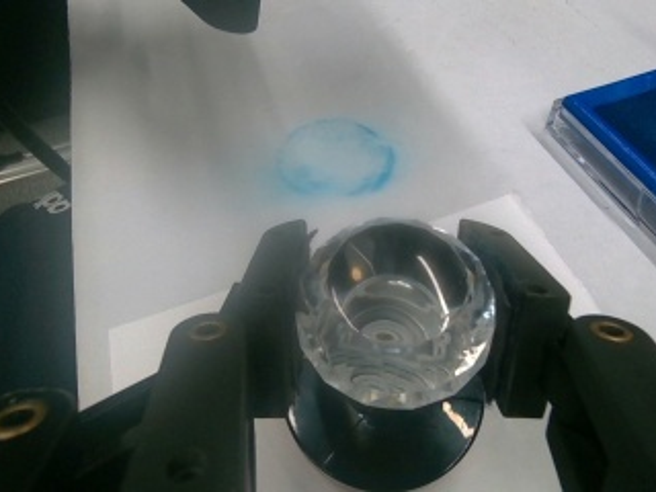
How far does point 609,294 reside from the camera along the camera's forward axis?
140 millimetres

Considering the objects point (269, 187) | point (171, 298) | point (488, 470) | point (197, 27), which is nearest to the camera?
point (488, 470)

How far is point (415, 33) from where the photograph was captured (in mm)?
229

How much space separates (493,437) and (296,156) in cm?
12.5

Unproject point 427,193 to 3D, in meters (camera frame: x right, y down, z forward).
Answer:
(0.038, -0.020, 0.169)

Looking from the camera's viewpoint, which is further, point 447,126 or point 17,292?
point 17,292

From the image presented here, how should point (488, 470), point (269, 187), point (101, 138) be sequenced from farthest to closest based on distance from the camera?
1. point (101, 138)
2. point (269, 187)
3. point (488, 470)

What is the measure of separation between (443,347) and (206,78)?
0.646ft

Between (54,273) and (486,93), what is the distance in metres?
0.22

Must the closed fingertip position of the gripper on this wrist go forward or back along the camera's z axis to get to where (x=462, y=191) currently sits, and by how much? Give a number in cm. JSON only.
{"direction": "forward", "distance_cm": 5.7}

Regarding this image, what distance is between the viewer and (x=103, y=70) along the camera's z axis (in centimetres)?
23.0

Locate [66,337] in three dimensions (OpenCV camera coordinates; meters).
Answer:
(-0.111, 0.039, 0.193)

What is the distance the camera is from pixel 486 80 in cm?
20.4

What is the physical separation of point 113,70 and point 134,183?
0.273 feet

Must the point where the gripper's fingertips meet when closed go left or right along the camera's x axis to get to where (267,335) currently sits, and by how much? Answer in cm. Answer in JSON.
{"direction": "left", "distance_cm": 2.2}

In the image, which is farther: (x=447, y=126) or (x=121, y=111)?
(x=121, y=111)

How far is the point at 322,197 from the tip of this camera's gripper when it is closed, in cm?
6.8

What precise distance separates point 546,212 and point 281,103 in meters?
0.12

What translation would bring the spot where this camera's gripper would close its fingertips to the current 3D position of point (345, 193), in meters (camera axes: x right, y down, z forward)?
(-0.006, -0.029, 0.061)

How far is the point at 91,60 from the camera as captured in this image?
23.6cm

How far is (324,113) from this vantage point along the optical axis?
199 mm

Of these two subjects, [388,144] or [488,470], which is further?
[388,144]

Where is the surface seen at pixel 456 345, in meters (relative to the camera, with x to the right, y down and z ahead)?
(0.020, 0.015, 0.068)

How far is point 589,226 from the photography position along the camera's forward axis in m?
0.15

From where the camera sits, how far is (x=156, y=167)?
0.618ft

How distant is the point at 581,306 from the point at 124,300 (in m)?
0.15

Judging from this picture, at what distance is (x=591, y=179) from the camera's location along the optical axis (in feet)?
0.55
